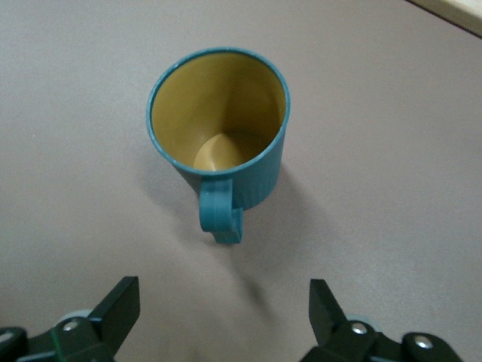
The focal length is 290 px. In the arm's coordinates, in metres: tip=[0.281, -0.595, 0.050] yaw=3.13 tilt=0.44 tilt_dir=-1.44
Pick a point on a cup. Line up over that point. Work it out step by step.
Cup: pixel (218, 113)
Spot straight below the gripper: (235, 293)
Gap right in the picture ≈ -0.010 m
Gap up in the picture ≈ 0.138 m
Picture right, in the arm's axes = (cos(yaw), sin(yaw)) = (cos(3.13), sin(3.13)) = (-1.000, 0.012)
Picture up, in the arm's axes = (-sin(yaw), cos(yaw)) = (-0.012, -1.000)
Move = gap right * picture right + gap up * picture up = -0.010 * (-1.000, 0.012) + 0.138 * (-0.012, -1.000) = (0.008, -0.138) m
Target = tip + move = (0.281, -0.595) + (0.008, -0.138) = (0.289, -0.733) m
Length of the move = sqrt(0.008^2 + (-0.138)^2) = 0.138 m
Lined up before the move (within 0.02 m)? 0.138 >= 0.02, so no
